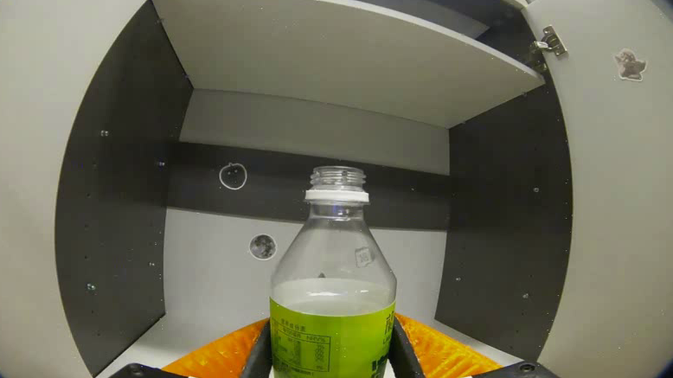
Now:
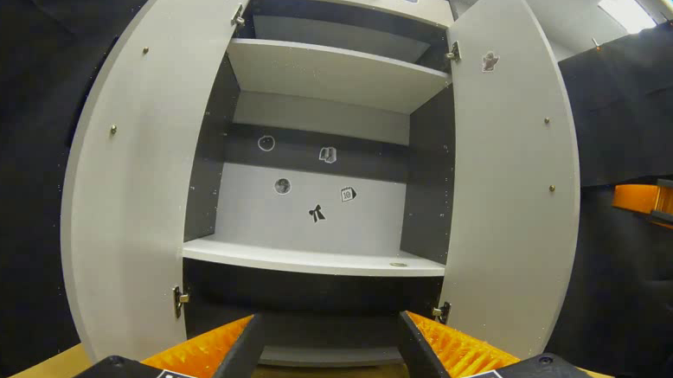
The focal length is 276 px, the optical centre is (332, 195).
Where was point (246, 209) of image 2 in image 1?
[208, 287]
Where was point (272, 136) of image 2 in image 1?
[242, 164]
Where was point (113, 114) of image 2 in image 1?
out of view
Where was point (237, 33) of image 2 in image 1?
out of view
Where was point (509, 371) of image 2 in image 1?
on the gripper
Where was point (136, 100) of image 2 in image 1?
out of view
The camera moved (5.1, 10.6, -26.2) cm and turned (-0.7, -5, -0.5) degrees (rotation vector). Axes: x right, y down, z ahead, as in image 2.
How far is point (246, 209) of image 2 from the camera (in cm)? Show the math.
In image 1: (208, 287)
Lens distortion: too large to triangulate
Estimated depth ≈ 64.8 cm
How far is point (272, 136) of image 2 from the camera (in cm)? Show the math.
In image 1: (242, 164)
Lens distortion: too large to triangulate
Estimated depth ≈ 65.4 cm
